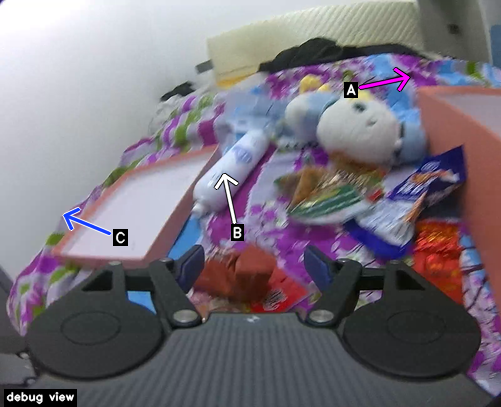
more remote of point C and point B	Point C.
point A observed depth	47 centimeters.
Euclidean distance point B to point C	54 centimeters.
